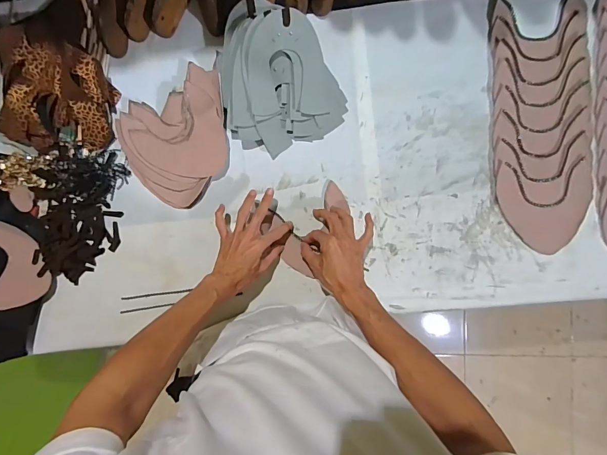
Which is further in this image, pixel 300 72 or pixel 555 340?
pixel 555 340

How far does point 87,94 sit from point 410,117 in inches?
23.08

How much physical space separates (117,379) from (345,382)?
0.755ft

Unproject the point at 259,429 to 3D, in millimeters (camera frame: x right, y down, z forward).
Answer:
(-36, 161, 276)

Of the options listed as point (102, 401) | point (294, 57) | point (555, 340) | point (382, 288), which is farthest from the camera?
point (555, 340)

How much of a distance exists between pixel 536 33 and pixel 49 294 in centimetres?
102.8

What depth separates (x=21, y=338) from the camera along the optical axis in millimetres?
610

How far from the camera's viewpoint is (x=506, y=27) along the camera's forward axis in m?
0.680

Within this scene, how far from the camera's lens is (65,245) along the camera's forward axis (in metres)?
0.613

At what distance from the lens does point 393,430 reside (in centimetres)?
28.0

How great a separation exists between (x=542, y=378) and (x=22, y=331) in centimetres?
175.0

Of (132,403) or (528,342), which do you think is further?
(528,342)

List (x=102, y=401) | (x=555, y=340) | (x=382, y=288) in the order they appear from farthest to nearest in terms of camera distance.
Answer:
1. (x=555, y=340)
2. (x=382, y=288)
3. (x=102, y=401)

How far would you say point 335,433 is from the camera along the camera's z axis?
26.8 cm

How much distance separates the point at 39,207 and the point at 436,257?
0.756 m

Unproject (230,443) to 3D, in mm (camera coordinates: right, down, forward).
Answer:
(-57, 164, 262)

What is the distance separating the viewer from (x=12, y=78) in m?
0.558

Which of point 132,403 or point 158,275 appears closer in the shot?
point 132,403

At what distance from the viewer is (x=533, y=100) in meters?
0.677

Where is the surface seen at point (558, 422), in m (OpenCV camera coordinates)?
(0.984, 0.760, 1.478)

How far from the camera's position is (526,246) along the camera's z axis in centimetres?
68.0

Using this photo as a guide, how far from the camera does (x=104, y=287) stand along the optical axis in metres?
0.637

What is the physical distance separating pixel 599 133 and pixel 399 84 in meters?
0.358
